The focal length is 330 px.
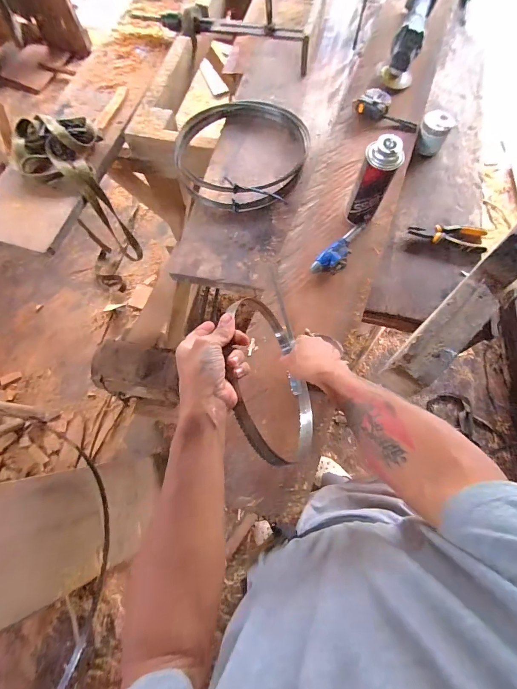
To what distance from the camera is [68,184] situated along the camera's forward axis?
39.57 inches

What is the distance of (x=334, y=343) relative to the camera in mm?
640

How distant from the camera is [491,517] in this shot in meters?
0.230

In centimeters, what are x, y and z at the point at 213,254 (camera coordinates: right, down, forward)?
(-11.0, -21.7, 80.0)

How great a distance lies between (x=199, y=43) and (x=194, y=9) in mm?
94

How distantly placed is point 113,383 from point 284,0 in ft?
4.779

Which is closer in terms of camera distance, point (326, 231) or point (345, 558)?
point (345, 558)

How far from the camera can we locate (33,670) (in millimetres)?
1209

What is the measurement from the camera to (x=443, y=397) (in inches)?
57.97

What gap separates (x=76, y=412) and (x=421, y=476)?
1.538 meters

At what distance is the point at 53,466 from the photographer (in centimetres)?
141.4

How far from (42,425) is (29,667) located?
2.927 feet

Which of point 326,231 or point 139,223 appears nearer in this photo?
point 326,231

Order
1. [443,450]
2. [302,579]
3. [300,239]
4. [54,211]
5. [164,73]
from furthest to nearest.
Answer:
[164,73], [54,211], [300,239], [302,579], [443,450]

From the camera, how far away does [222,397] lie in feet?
1.205

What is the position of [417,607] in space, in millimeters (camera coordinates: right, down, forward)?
(112, 186, 234)

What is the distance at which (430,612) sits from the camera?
0.223 meters

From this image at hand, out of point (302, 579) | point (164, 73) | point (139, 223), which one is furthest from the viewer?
point (139, 223)

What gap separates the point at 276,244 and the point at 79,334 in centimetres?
137.9

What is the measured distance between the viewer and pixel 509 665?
0.168 m

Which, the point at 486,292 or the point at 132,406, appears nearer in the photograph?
the point at 486,292

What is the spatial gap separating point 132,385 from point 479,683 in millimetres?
1172

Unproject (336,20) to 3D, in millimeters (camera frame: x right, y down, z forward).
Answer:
(259, -1073, 1095)
